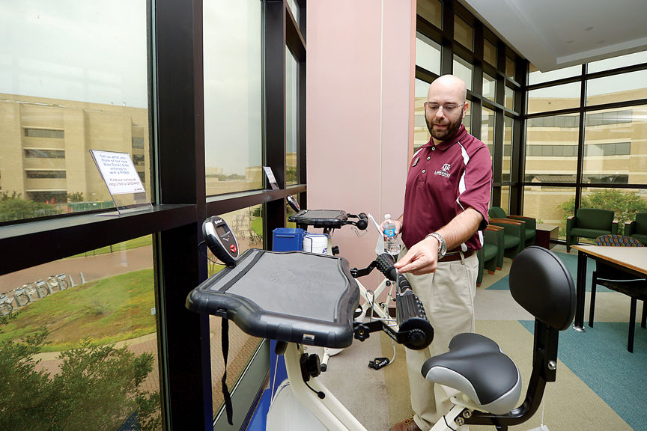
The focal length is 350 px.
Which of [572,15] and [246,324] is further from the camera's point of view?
[572,15]

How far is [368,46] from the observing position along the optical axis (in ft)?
10.4

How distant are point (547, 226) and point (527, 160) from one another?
1.86 metres

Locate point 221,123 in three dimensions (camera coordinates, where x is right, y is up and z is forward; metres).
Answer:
(-0.52, 0.46, 1.76)

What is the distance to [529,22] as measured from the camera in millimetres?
5527

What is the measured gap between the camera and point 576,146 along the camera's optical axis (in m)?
7.53

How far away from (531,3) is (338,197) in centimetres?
437

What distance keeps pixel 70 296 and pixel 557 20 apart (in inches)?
278

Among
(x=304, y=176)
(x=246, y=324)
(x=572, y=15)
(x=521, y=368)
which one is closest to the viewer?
(x=246, y=324)

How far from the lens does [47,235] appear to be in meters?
0.62

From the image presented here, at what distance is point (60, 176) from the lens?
0.82 meters

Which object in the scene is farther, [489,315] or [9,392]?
[489,315]

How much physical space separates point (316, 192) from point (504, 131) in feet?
20.6

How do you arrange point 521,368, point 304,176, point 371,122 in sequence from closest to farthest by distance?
point 521,368
point 371,122
point 304,176

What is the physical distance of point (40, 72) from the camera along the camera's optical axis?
2.49 feet

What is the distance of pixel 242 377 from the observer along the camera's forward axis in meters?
2.09

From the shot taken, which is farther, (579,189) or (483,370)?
(579,189)

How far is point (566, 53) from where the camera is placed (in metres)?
6.75

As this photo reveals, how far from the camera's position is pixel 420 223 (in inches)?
71.2

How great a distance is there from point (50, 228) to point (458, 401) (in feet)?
4.30

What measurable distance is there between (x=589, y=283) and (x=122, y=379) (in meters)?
5.73

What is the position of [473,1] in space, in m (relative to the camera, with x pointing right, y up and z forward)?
(2.11, 3.01, 4.93)

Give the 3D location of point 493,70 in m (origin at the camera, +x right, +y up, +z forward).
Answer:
(3.43, 2.93, 7.08)
